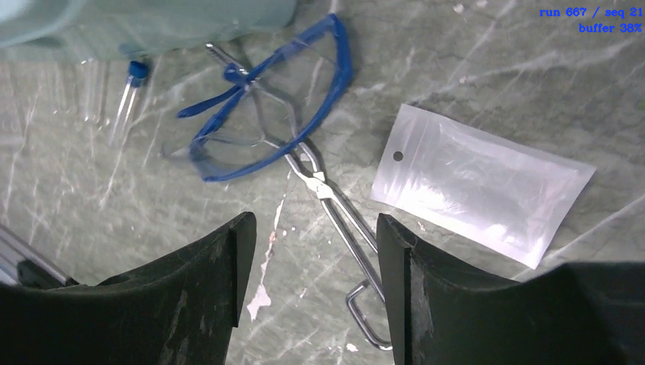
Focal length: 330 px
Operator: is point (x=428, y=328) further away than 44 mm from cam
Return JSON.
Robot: {"estimate": true}
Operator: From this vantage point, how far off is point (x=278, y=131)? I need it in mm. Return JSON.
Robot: {"estimate_mm": 225}
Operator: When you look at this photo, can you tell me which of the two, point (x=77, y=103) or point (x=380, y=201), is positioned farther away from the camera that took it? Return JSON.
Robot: {"estimate": "point (x=77, y=103)"}
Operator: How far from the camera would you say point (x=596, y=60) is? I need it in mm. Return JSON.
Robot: {"estimate_mm": 148}
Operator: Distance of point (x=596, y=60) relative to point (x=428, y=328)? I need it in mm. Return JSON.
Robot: {"estimate_mm": 153}
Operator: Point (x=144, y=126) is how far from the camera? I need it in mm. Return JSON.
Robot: {"estimate_mm": 280}
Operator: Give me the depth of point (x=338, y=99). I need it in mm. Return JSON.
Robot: {"estimate_mm": 204}
